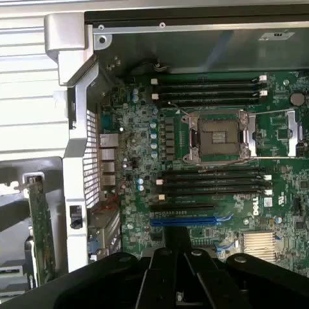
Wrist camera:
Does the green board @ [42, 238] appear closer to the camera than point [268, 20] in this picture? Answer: No
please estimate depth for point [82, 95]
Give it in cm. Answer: 22.4
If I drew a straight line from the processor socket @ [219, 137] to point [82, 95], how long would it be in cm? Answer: 20.4
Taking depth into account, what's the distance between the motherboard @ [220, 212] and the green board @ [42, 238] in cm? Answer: 24.0
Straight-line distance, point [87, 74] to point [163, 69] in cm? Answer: 14.1
